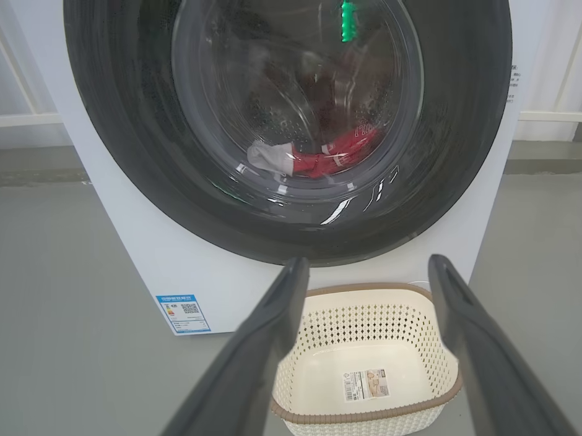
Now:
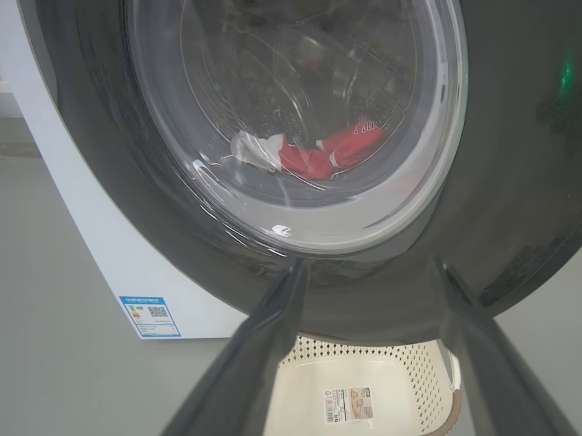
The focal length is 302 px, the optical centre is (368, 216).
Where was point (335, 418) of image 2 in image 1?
[354, 396]
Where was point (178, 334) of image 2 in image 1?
[208, 328]
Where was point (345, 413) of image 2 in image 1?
[363, 392]
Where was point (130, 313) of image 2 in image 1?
[165, 312]
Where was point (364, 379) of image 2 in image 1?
[380, 361]
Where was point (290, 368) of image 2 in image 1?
[310, 355]
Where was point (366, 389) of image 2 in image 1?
[381, 371]
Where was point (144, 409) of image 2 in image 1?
[182, 395]
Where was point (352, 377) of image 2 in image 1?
[368, 360]
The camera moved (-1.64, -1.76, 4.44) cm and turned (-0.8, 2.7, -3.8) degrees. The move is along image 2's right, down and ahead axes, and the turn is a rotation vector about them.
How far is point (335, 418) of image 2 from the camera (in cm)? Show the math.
Same point in image 1: (354, 396)
Lens distortion: small
With the camera's turn undone = (354, 396) rotated by (0.8, -2.7, 3.8) degrees = (328, 389)
Disparity in y = 389 - 418 = -29 px
Pixels from centre = 389 - 216 = 173 px
Depth = (focal length × move down - pixels from centre × move ahead) / disparity = (302 × (-1.76) - 173 × 4.44) / (-29) = (-531.52 - 768.12) / (-29) = -1299.64 / (-29) = 44.8 cm
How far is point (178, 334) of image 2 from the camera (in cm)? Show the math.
Same point in image 1: (208, 328)
Lens distortion: small
With the camera's turn undone = (208, 328) rotated by (0.8, -2.7, 3.8) degrees = (183, 315)
Disparity in y = 315 - 334 = -19 px
Pixels from centre = 315 - 216 = 99 px
Depth = (focal length × move down - pixels from centre × move ahead) / disparity = (302 × (-1.76) - 99 × 4.44) / (-19) = (-531.52 - 439.56) / (-19) = -971.08 / (-19) = 51.1 cm
